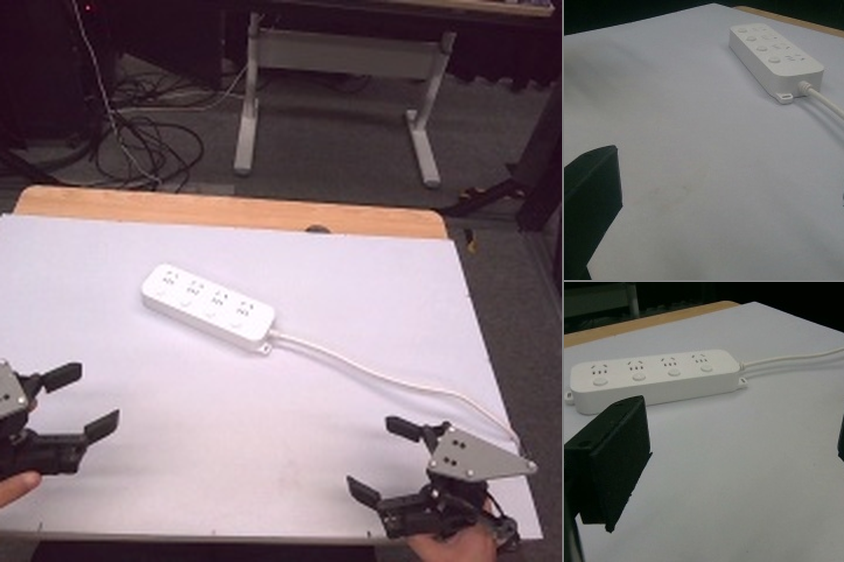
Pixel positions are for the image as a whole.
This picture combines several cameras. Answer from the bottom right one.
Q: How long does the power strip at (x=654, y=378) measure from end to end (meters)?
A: Around 0.196 meters long.
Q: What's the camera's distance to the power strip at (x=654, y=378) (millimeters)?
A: Roughly 302 millimeters.
